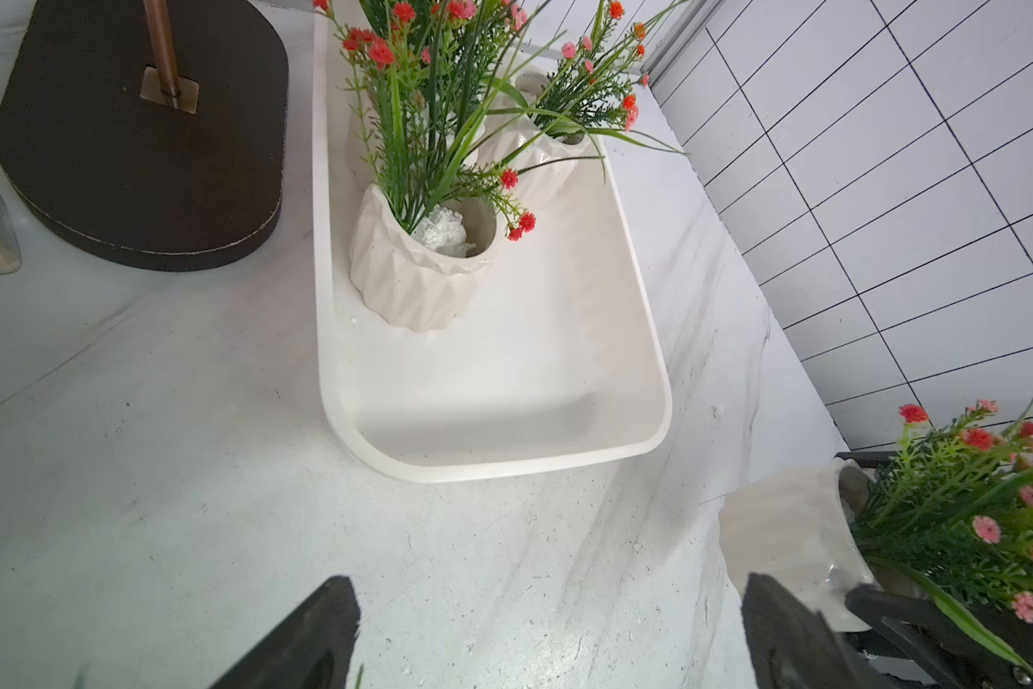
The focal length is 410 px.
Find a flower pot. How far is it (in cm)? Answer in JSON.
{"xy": [418, 285], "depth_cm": 25.6}
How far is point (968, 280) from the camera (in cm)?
51.7
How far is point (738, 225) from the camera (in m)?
0.700
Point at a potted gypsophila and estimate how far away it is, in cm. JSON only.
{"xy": [580, 100], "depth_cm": 32.2}
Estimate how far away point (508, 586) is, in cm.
27.9
